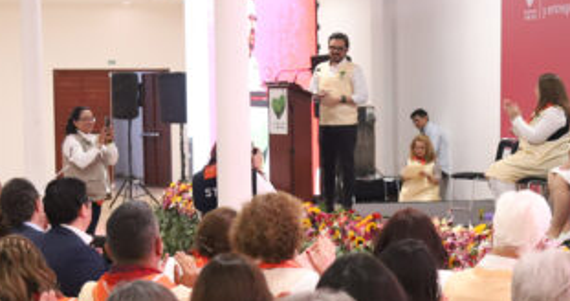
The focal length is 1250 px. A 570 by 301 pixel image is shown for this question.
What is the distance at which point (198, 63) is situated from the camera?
57.6 ft

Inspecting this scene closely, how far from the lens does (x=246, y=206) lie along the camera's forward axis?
171 inches

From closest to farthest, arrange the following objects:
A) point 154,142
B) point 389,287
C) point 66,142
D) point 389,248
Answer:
point 389,287 < point 389,248 < point 66,142 < point 154,142

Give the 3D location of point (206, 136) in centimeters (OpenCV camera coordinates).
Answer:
(-108, -19, 1743)

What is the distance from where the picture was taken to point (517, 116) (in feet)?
33.4

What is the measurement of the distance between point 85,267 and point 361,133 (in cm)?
1122

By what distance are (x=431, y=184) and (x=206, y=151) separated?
423 centimetres

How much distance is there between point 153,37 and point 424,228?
2221 cm

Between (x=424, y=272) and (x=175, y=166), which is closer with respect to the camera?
(x=424, y=272)

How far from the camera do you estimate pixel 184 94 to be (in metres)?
18.3

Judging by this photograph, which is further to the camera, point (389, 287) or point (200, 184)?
point (200, 184)

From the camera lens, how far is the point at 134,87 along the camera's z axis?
19434 millimetres

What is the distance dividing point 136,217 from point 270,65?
12.1 metres

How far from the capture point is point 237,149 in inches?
306

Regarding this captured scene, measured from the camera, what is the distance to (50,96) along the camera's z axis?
1015 inches

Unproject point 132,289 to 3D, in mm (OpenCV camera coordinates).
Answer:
(-328, 300, 2728)

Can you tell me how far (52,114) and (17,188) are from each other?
20395 mm

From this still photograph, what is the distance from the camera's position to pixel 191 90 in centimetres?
1762

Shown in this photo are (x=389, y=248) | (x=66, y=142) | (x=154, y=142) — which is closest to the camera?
(x=389, y=248)

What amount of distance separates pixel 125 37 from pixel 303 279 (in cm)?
2227

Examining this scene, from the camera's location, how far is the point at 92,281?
4.75m

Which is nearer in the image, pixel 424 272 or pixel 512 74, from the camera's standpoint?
pixel 424 272

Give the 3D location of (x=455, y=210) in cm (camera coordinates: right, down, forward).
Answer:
(168, 59, 1231)
